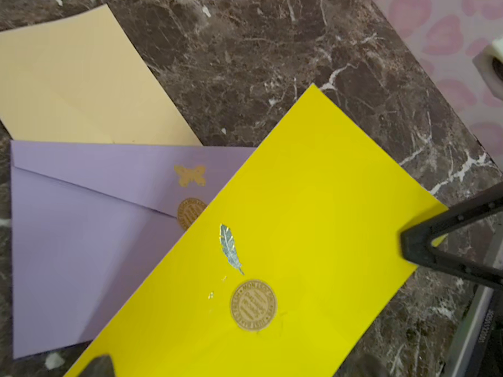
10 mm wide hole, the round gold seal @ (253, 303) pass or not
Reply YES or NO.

NO

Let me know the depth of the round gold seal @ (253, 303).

202 mm

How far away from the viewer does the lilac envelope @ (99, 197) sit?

230 mm

